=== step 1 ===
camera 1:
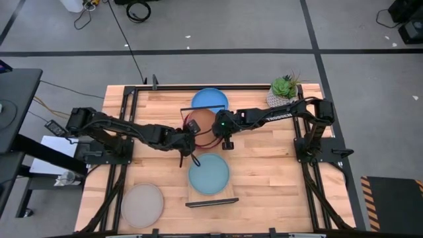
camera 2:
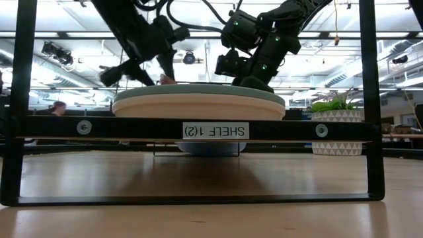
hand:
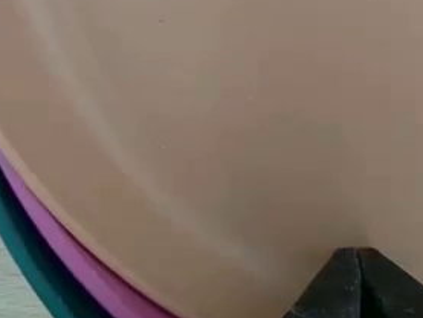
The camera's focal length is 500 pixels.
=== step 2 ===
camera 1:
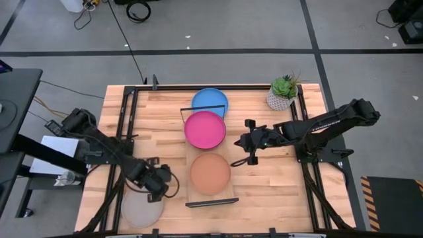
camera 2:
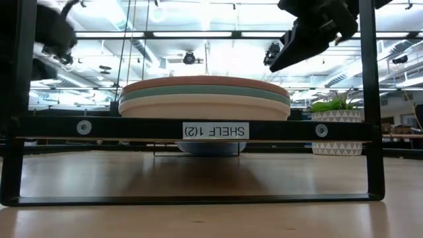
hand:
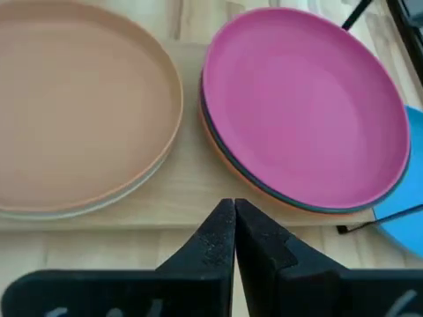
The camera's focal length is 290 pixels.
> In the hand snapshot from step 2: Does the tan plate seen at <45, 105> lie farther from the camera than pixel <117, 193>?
yes
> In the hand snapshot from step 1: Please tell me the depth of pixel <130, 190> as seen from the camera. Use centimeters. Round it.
Approximately 12 cm.
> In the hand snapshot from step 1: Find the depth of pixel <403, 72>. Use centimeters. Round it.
Roughly 11 cm from the viewpoint.
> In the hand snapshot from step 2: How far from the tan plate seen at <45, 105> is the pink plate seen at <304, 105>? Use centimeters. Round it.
Looks like 23 cm.
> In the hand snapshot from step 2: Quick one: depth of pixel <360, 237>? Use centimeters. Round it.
Depth: 30 cm.
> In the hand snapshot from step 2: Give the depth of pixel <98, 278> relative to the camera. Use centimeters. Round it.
The depth is 3 cm.
